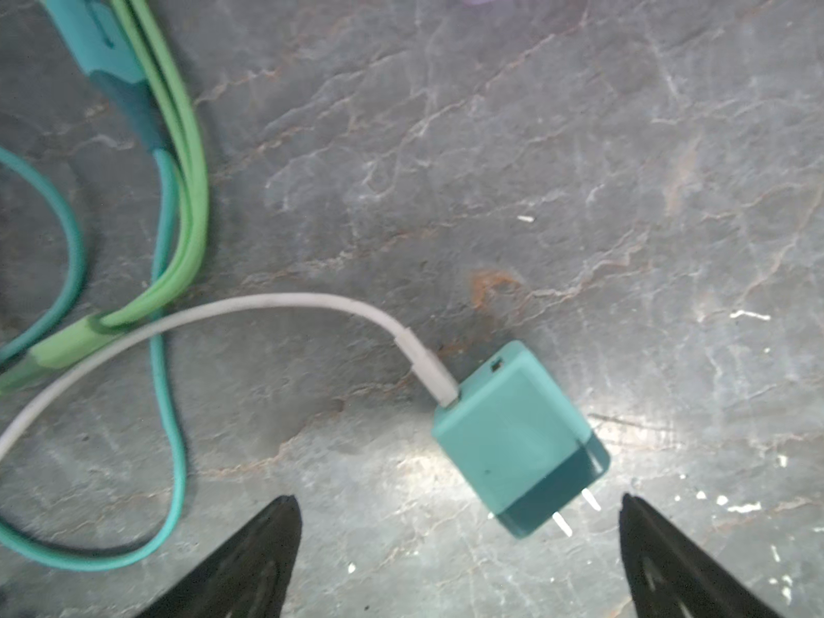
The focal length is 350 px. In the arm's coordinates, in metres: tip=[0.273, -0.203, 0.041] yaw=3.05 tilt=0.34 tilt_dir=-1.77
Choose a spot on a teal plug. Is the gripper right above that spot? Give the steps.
Teal plug: at (516, 436)
Going straight down, the gripper lands at: (455, 482)
Error right in the picture ≈ 0.019 m
Error up in the picture ≈ 0.014 m
Picture right, in the arm's axes = (cos(yaw), sin(yaw)) = (cos(3.05), sin(3.05)) = (-0.996, 0.091)
Picture up, in the arm's axes = (-sin(yaw), cos(yaw)) = (-0.091, -0.996)
Move = error right × picture right + error up × picture up = 0.019 × (-0.996, 0.091) + 0.014 × (-0.091, -0.996) = (-0.020, -0.012) m
New position = tip + move = (0.273, -0.203) + (-0.020, -0.012) = (0.253, -0.215) m
Length of the move = √((-0.020)² + (-0.012)²) = 0.023 m
Lined up (within 0.02 m)? 0.023 ≥ 0.02, so no
